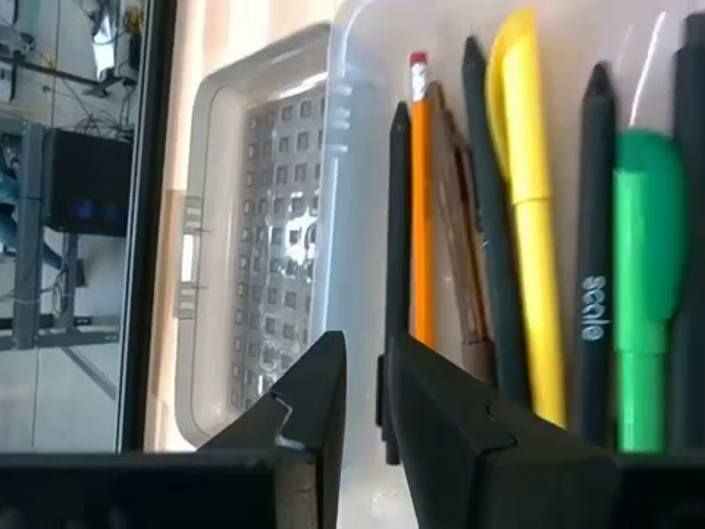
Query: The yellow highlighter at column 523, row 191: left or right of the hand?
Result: right
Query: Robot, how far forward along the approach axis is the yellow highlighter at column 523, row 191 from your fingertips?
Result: 51 millimeters
